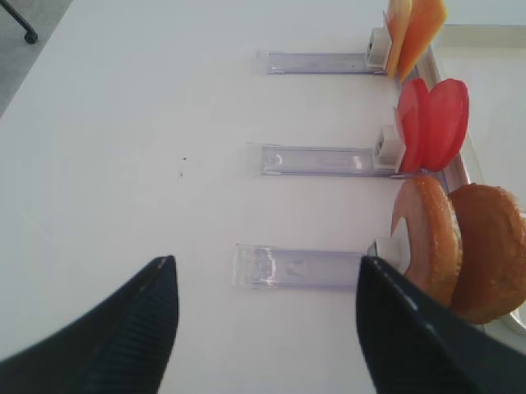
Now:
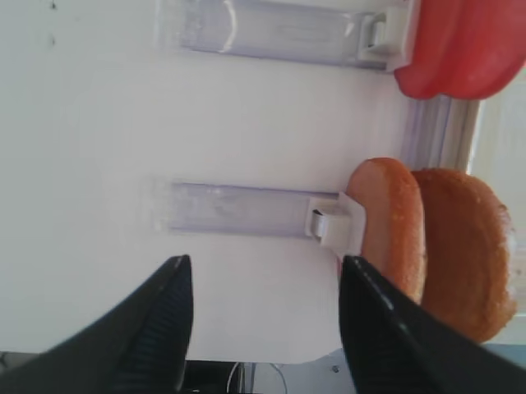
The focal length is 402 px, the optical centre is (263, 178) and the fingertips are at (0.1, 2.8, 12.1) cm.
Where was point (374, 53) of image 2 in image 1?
[384, 163]
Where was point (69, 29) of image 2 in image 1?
[193, 168]
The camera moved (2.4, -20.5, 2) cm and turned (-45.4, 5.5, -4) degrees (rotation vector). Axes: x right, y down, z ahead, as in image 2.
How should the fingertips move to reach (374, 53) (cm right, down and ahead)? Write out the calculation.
In image 1: (384, 163)
Lens distortion: small
With the camera's turn undone = (384, 163) rotated by (45.4, -5.5, 4) degrees = (401, -239)
Parallax in y = -239 − 53 = -292 px
Pixels from centre = -239 − 178 = -417 px
Depth = (focal length × move down − pixels from centre × move ahead) / parallax = (402 × (-20.5) − (-417) × 2) / (-292) = (-8241 − (-834)) / (-292) = -7407 / (-292) = 25.4 cm
Right of the camera = (x − centre x) × depth / focal length = (374 − 263) × 25.4 / 402 = 7.0 cm
Down from the camera = (y − centre y) × depth / focal length = (53 − 178) × 25.4 / 402 = -7.9 cm
Offset = (right, down, depth) − fingertips = (7.0, -7.9, 25.4) − (0.1, 2.8, 12.1) = (6.9, -10.7, 13.3) cm
Is that point where the fingertips would close? no
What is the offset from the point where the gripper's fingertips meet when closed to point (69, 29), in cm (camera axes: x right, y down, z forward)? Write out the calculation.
In image 1: (193, 168)
Lens distortion: small
With the camera's turn undone = (193, 168) rotated by (45.4, -5.5, 4) degrees = (123, -269)
Parallax in y = -269 − 29 = -298 px
Pixels from centre = -269 − 178 = -447 px
Depth = (focal length × move down − pixels from centre × move ahead) / parallax = (402 × (-20.5) − (-447) × 2) / (-298) = (-8241 − (-894)) / (-298) = -7347 / (-298) = 24.7 cm
Right of the camera ≈ -11.8 cm
Down from the camera ≈ -9.0 cm
Offset = (right, down, depth) − fingertips = (-11.8, -9.0, 24.7) − (0.1, 2.8, 12.1) = (-11.9, -11.8, 12.6) cm
Is that point where the fingertips would close? no
